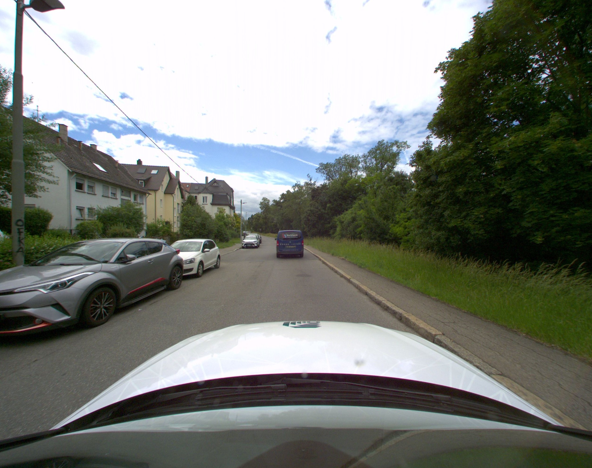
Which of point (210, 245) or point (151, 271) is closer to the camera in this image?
point (151, 271)

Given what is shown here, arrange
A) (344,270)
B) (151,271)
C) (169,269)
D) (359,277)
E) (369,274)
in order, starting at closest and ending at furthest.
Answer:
(151,271) < (169,269) < (359,277) < (369,274) < (344,270)

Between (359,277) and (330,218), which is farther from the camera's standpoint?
(330,218)

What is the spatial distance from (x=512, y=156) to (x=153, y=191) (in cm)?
4739

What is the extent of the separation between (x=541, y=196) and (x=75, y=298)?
32.8 ft

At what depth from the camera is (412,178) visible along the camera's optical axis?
990cm

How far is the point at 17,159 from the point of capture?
18.0ft

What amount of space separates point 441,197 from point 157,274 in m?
9.55

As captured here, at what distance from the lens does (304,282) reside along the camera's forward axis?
24.1 ft

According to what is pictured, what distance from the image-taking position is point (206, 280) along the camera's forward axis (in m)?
7.71

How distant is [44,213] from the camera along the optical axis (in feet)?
54.6

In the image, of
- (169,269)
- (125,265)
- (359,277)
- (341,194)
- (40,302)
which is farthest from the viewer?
(341,194)

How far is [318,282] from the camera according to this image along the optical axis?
7.32 metres

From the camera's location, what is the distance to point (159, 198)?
42968 millimetres

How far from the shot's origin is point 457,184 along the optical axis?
784 cm

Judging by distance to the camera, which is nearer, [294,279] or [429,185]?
[294,279]

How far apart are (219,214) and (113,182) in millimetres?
22104

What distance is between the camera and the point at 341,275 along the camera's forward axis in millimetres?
8587

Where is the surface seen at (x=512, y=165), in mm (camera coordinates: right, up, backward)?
(6471, 2001, -6722)

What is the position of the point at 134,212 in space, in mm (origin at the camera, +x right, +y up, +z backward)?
(-17768, 2341, -25265)

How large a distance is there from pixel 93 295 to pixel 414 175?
10793 mm

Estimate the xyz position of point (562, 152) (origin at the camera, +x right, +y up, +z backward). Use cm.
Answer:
(571, 172, -482)

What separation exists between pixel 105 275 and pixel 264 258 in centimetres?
1094
